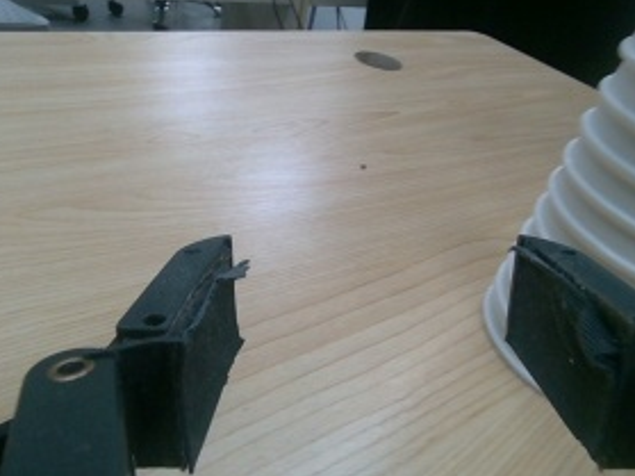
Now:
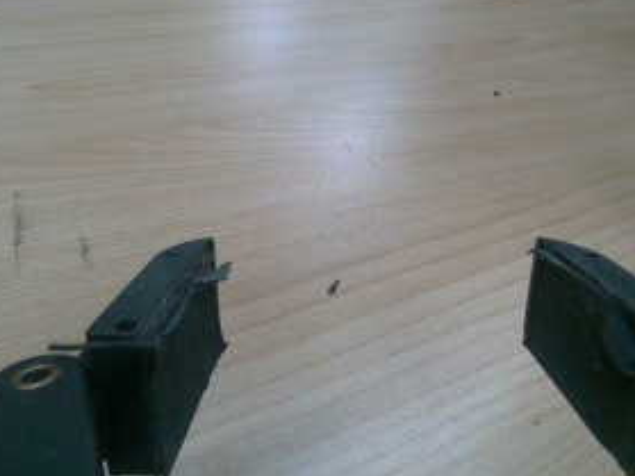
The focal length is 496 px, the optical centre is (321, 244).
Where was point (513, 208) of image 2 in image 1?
[364, 279]
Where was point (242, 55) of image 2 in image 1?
[120, 132]
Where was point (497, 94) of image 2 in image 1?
[363, 167]
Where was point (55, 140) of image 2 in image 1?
out of view
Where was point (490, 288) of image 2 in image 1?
[333, 359]
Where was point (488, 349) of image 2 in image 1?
[323, 421]
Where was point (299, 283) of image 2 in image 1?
hidden
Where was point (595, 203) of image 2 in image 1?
[440, 271]
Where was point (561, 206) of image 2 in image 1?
[409, 274]
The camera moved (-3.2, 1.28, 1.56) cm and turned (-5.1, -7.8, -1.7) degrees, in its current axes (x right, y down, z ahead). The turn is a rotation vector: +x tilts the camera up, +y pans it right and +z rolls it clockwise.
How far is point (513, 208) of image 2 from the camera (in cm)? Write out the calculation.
In image 1: (364, 279)
Lens distortion: small
Without the rotation = (364, 279) rotated by (5.1, 7.8, 1.7) degrees = (433, 237)
Disparity in x = 433 - 513 = -80 px
Pixels from centre = 433 - 321 = 112 px
Depth = (focal length * move right - pixels from centre * move ahead) / disparity = (496 * (-3.2) - 112 * 1.56) / (-80) = (-1587.2 - 174.72) / (-80) = -1761.92 / (-80) = 22.0 cm
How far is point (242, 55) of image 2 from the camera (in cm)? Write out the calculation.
In image 1: (120, 132)
Lens distortion: small
Without the rotation = (120, 132) rotated by (5.1, 7.8, 1.7) degrees = (195, 86)
Disparity in x = 195 - 242 = -47 px
Pixels from centre = 195 - 321 = -126 px
Depth = (focal length * move right - pixels from centre * move ahead) / disparity = (496 * (-3.2) - (-126) * 1.56) / (-47) = (-1587.2 - (-196.56)) / (-47) = -1390.64 / (-47) = 29.6 cm
